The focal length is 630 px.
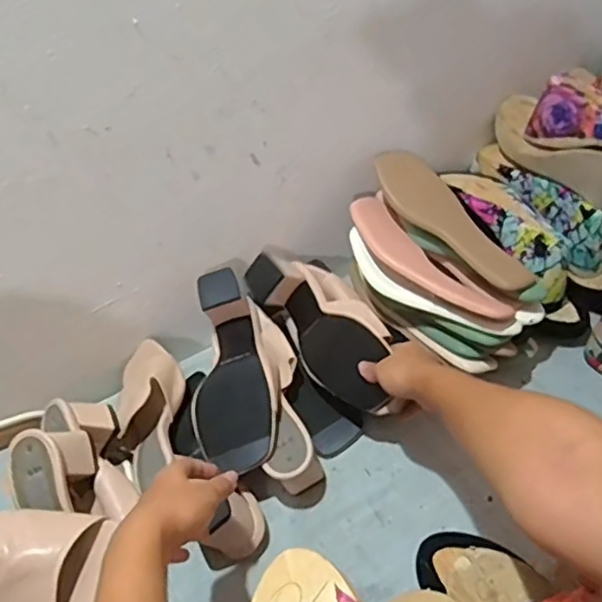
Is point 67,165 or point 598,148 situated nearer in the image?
point 67,165

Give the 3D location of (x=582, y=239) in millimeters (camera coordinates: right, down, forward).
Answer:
(357, -78, 789)

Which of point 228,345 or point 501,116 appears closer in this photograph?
point 228,345

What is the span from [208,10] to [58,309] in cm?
35.0

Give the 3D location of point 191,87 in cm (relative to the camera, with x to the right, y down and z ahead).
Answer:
(-10.7, -21.0, 64.4)

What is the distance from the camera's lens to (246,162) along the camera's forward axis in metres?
0.72

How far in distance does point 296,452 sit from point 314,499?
0.222 ft

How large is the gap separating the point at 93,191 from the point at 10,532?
1.067ft

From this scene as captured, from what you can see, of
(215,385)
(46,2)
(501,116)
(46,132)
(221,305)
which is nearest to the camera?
(46,2)

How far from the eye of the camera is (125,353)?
79.9cm

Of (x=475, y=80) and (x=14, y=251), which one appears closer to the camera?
(x=14, y=251)

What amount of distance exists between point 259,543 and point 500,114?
62.7 centimetres

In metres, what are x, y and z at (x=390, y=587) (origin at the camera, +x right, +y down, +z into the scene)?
(0.088, 0.284, 0.613)

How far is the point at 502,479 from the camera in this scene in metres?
0.38

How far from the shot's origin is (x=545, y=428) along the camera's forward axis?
378 millimetres

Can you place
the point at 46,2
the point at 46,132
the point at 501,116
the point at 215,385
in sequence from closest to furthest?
the point at 46,2, the point at 46,132, the point at 215,385, the point at 501,116

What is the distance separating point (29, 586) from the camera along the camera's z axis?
497 mm

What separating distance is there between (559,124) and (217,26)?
0.42 meters

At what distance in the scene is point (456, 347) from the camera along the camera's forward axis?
0.72 metres

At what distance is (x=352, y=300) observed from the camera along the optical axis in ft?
2.40

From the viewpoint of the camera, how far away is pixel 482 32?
77.6 centimetres

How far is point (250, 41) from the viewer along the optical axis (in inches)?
25.12

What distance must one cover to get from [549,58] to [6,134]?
69.0 cm
